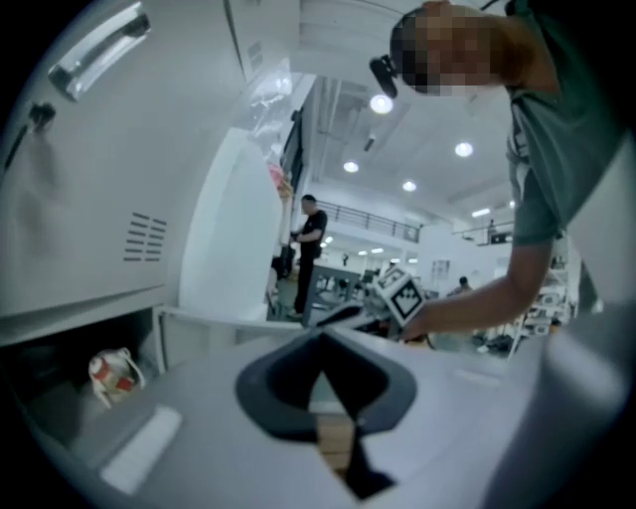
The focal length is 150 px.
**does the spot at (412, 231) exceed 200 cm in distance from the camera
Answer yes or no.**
yes

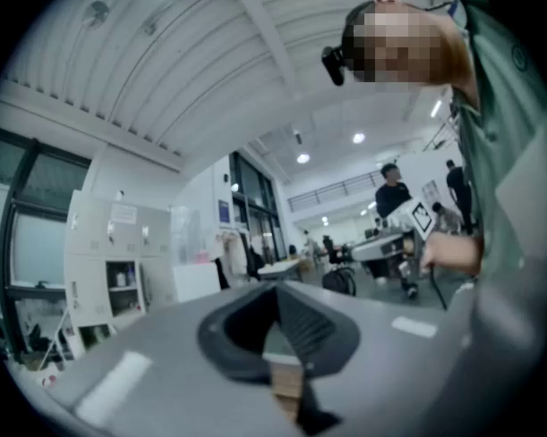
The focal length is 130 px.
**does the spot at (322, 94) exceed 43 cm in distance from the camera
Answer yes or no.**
yes

